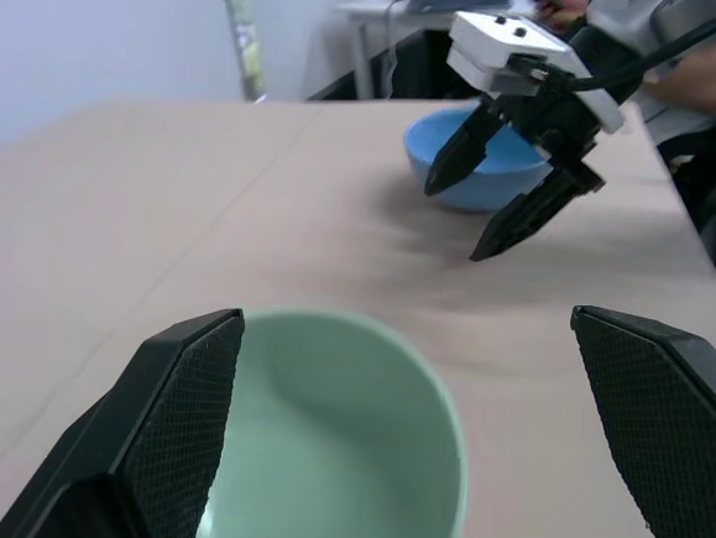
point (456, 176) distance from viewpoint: 35.2 cm
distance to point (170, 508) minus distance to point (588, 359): -3.1 cm
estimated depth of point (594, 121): 26.9 cm
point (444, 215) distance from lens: 40.2 cm
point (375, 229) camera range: 40.2 cm
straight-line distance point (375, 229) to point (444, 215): 5.8 cm
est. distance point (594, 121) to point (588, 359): 21.6 cm
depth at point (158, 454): 6.3 cm
